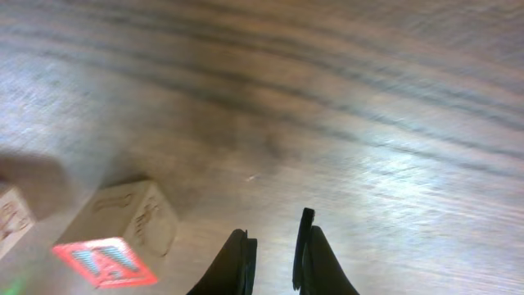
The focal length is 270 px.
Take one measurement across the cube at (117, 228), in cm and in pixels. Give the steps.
Actual size ≈ 4.1 cm
Edges: (86, 204), (162, 263)
Apparent size = sqrt((162 - 86)^2 + (263 - 204)^2) = 96 px
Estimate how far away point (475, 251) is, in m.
0.131
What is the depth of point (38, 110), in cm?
9.8
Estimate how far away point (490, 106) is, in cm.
8.7
